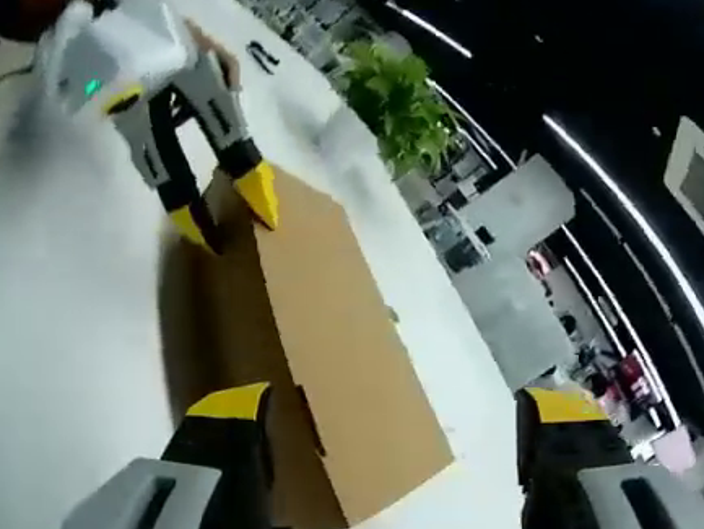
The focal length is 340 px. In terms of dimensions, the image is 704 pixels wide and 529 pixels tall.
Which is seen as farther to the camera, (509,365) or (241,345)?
(509,365)

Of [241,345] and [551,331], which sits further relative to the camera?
[551,331]

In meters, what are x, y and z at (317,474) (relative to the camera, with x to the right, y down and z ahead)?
(-0.019, 0.106, 0.149)

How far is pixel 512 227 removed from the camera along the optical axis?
4870 millimetres

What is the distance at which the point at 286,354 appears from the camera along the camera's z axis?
18.3cm

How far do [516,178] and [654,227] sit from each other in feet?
8.182

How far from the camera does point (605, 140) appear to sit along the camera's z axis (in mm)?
2777

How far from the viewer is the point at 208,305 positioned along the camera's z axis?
252 millimetres

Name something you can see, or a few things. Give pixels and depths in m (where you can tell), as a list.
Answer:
- brown cardboard box (325, 329): 0.229 m
- white table (17, 329)

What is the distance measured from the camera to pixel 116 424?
0.152 metres

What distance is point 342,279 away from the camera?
294mm

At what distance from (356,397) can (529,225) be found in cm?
541.0

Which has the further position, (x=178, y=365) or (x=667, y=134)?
(x=667, y=134)

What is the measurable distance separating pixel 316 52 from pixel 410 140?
4.738 m

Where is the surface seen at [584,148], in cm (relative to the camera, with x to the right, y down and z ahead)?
(281.5, -137.3, 329.1)

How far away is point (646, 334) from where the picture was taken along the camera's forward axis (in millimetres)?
3972

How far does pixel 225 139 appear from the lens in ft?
0.681

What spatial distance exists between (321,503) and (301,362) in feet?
0.266
